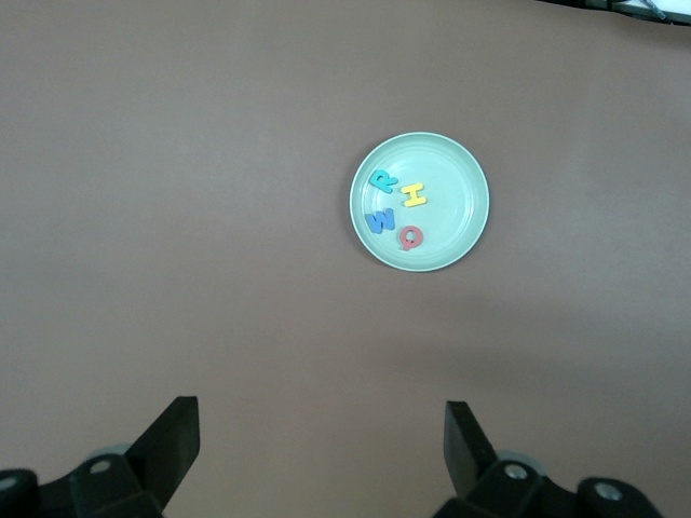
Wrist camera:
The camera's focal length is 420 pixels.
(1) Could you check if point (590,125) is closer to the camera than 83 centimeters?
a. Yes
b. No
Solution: a.
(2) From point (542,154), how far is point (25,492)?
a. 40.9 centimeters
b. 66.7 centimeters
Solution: b.
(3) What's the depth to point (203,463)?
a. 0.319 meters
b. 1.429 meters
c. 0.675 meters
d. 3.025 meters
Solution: c.
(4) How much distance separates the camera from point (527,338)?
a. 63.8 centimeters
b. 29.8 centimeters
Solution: a.
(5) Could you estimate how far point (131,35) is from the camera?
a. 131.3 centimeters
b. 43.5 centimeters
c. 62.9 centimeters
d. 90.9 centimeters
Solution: c.
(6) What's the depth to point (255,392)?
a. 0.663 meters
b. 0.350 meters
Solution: a.
